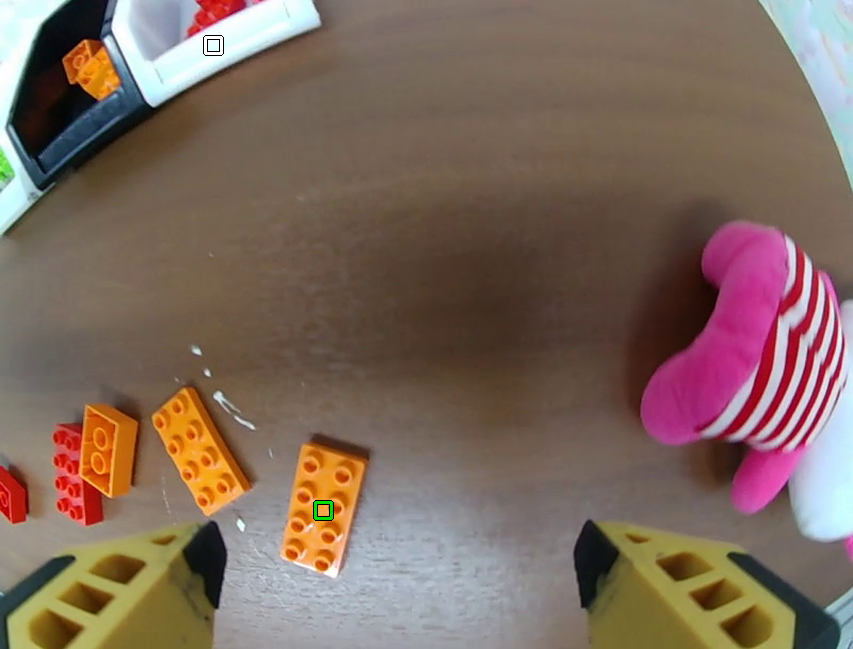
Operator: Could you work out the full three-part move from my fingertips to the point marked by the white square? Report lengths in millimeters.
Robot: left by 120 / up by 142 / forward by 202
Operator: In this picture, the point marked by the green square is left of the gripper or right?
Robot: left
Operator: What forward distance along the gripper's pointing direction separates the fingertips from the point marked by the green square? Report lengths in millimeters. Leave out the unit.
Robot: 78
